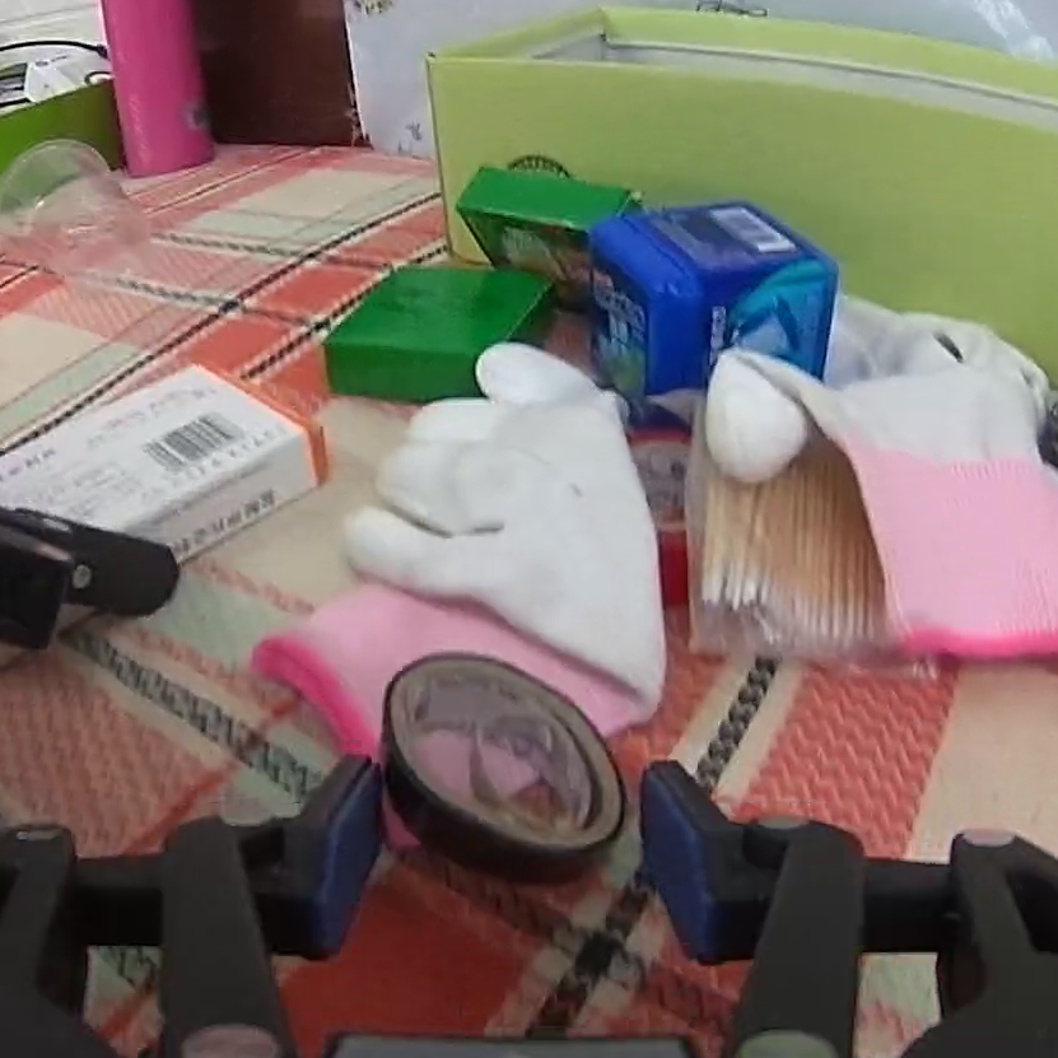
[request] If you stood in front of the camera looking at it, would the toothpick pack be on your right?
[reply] No
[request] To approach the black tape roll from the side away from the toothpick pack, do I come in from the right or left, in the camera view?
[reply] Left
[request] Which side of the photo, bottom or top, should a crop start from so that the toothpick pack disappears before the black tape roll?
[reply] Top
